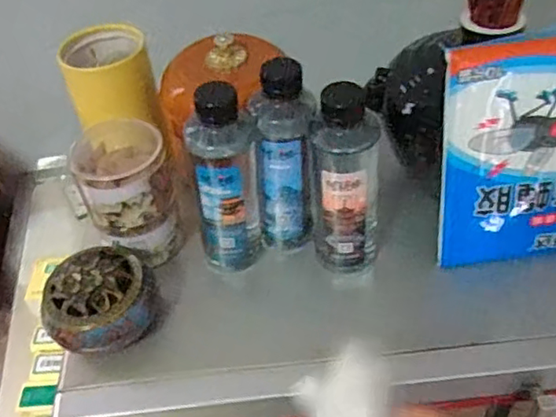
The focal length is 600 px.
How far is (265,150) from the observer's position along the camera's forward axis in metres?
0.473

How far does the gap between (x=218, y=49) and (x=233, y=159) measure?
125mm

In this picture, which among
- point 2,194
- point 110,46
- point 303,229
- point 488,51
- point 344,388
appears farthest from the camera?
point 2,194

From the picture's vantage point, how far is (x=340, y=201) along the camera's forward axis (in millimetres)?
463

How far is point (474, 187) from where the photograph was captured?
1.587 feet

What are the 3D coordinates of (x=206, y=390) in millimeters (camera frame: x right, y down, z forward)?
(-58, 148, 490)

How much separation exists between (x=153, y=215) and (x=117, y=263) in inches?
2.00

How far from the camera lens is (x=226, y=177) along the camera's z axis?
460mm

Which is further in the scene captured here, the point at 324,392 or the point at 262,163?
the point at 262,163

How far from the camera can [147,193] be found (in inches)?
19.03

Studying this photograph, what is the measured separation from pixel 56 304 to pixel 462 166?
0.334 m

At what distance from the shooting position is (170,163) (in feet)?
1.716

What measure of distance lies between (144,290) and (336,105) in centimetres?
21.2

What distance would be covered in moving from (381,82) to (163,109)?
0.200 m

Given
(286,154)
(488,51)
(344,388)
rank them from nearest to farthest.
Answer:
(344,388)
(488,51)
(286,154)

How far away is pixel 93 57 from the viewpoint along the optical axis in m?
0.593

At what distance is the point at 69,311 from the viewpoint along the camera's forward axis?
46.2 cm

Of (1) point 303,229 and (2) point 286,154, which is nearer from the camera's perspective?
(2) point 286,154

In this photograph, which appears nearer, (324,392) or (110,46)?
(324,392)

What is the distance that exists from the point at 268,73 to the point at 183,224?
0.184 metres

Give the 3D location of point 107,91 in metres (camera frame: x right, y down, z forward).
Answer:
(-0.162, -0.111, 0.572)

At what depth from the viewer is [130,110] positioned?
58.8cm

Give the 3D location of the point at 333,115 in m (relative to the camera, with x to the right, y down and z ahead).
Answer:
(0.040, -0.068, 0.438)
